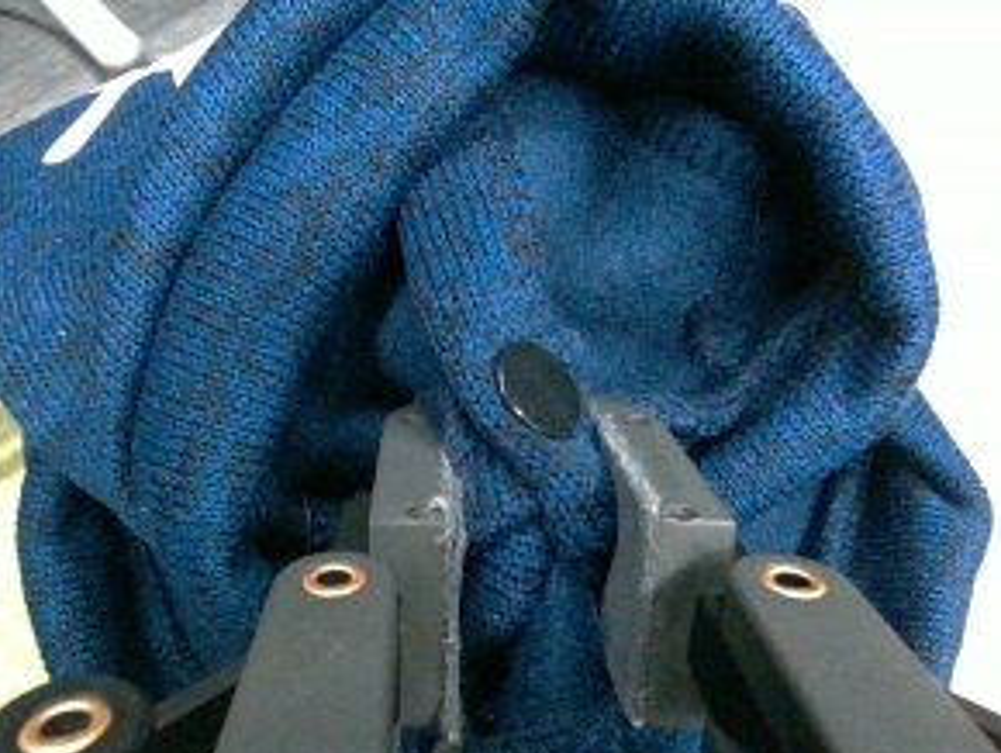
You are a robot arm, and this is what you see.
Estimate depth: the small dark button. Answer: The range from the camera to the small dark button is 9.2 cm.
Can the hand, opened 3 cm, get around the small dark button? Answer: Yes
